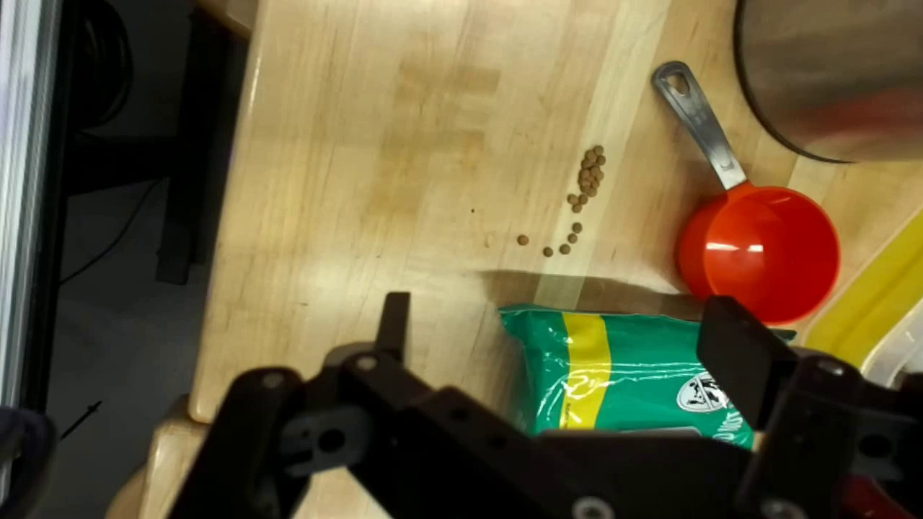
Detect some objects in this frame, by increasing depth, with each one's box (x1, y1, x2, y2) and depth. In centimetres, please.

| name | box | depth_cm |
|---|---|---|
| metal pot | [735, 0, 923, 161] | 25.2 |
| green packet | [499, 305, 754, 448] | 26.9 |
| red measuring cup | [652, 61, 840, 324] | 30.0 |

